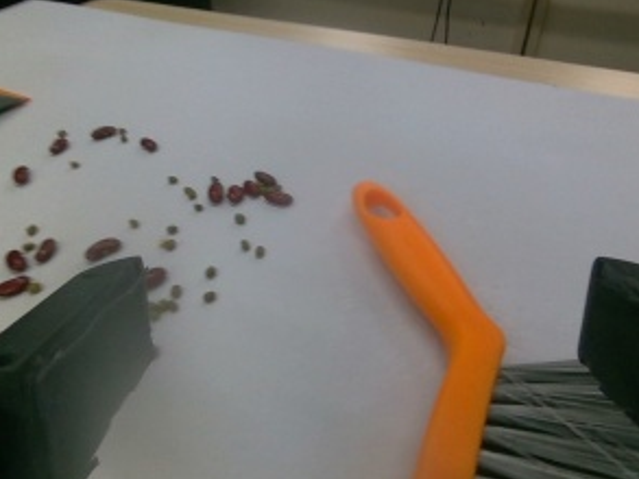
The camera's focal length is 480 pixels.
- From where this photo was taken, how far away is the orange brush at (472, 347) in meters? Round it.
- 0.17 m
- Compute the depth of pixel (169, 268) in camera coordinates. (Unit: meters) Round it.
- 0.22 m
- What's the z-distance of pixel (188, 162) from the camera in meters? Round it.
- 0.29 m
- Tell me the distance from the viewpoint to pixel (258, 262). (Unit: meters) Round it.
- 0.22 m
